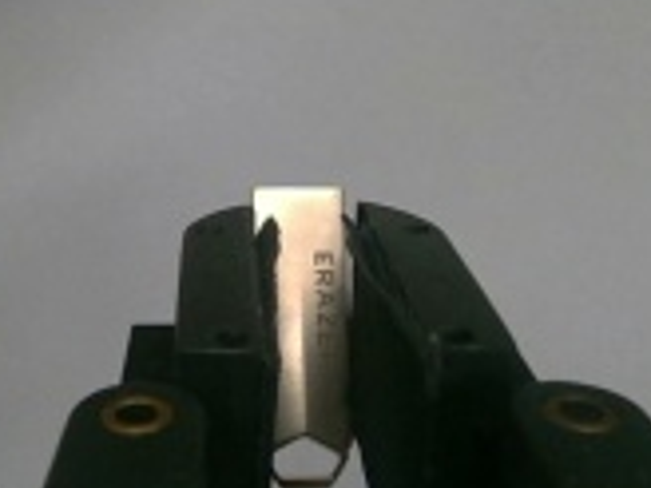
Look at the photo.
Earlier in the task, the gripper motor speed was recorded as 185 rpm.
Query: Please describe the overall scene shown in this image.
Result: Two black gripper jaws extend upward from the bottom of the image, with a pale, narrow object bearing dark lettering between them. Brass-coloured rings are visible on the dark parts at the lower left and lower right. The rest of the view is a plain grey background.
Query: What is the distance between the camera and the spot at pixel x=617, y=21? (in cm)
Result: Maybe 24.3 cm.
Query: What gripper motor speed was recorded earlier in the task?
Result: 185 rpm
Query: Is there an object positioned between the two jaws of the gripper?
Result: Yes, there is.
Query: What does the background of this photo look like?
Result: The background is a plain, blurry grey surface with no visible pattern.
